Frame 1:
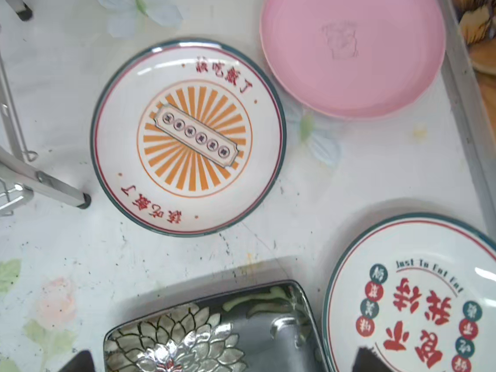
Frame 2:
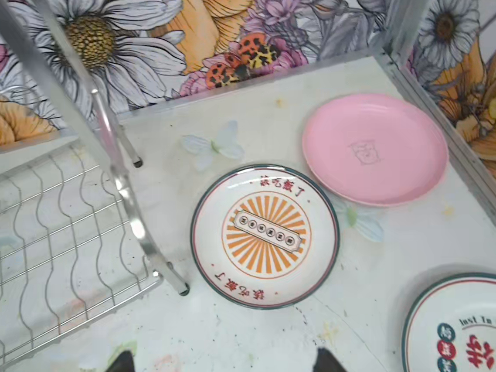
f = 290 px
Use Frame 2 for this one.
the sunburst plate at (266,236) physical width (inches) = 8
